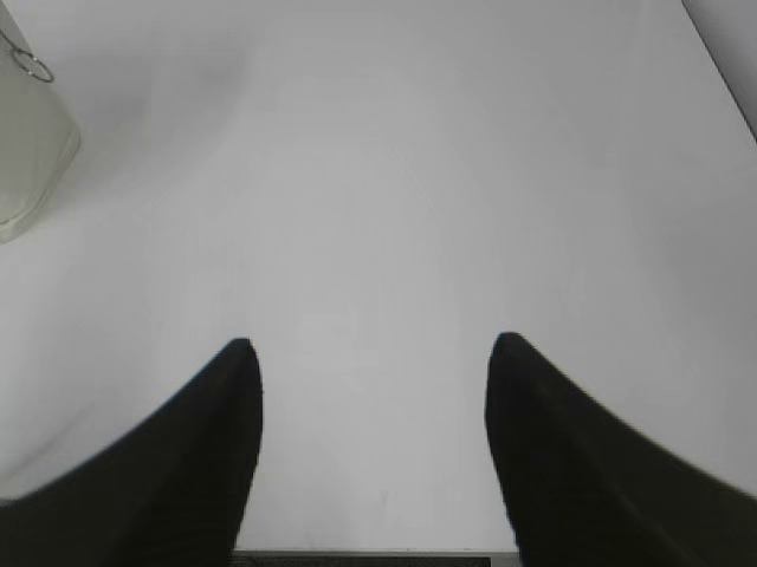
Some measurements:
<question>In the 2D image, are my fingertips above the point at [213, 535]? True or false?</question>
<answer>true</answer>
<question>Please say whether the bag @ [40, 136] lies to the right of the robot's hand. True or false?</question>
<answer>false</answer>
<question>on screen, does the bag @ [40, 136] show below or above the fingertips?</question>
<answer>above</answer>
